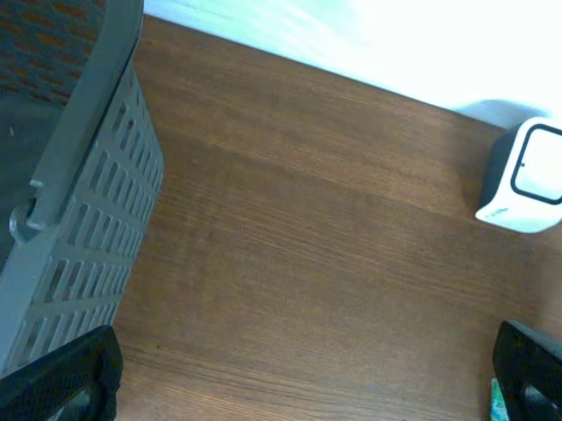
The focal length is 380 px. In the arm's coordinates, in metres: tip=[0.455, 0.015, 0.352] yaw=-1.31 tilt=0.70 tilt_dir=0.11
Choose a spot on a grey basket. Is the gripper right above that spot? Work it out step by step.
Grey basket: pixel (49, 159)
Going straight down, the gripper lands at: (269, 311)
Error right in the picture ~ -0.111 m
Error up in the picture ~ 0.074 m
Picture right, in the arm's axes = (cos(yaw), sin(yaw)) = (cos(-1.31), sin(-1.31)) = (0.258, -0.966)
Picture up, in the arm's axes = (-sin(yaw), cos(yaw)) = (0.966, 0.258)
Move = error right * picture right + error up * picture up = -0.111 * (0.258, -0.966) + 0.074 * (0.966, 0.258) = (0.043, 0.126) m
Target = tip + move = (0.455, 0.015) + (0.043, 0.126) = (0.498, 0.141) m
Length of the move = sqrt(0.043**2 + 0.126**2) = 0.133 m
Lined up (within 0.02 m)? 0.133 >= 0.02, so no
